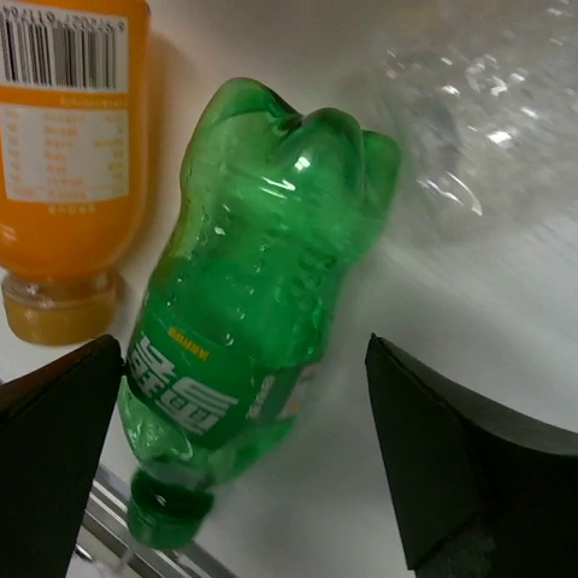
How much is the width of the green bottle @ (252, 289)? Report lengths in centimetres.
Somewhere near 5.7 cm.

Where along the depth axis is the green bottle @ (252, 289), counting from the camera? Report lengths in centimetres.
About 13.1 cm.

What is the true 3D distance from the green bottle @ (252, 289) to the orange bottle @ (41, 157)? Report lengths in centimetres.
roughly 6.9 cm

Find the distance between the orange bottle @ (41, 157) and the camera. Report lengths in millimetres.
Around 130 mm.

